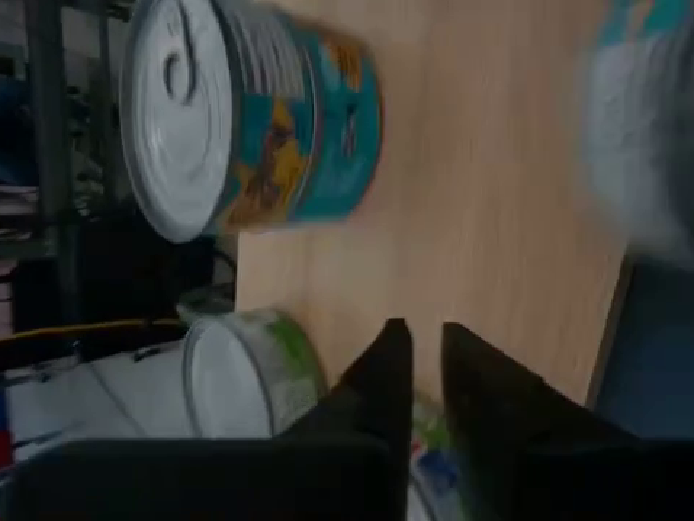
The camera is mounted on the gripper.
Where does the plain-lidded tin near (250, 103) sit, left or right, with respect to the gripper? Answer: left
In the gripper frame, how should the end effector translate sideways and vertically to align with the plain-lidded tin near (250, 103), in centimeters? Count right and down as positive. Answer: [-5.1, -5.3]
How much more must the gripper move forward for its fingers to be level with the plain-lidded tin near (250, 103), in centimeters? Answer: 4.8
